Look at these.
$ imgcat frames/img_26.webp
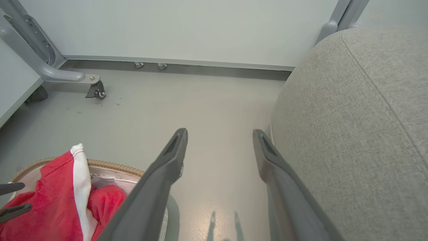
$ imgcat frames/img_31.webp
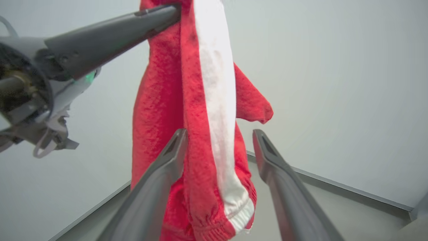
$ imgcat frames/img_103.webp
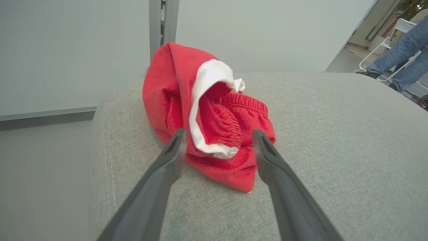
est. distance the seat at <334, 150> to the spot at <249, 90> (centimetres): 16
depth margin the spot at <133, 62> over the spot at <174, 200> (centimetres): 36
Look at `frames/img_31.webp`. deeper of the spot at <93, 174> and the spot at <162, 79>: spot at <93, 174>
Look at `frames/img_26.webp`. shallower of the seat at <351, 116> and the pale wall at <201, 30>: seat
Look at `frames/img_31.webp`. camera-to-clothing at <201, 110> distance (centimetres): 11
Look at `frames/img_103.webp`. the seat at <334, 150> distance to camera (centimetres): 24
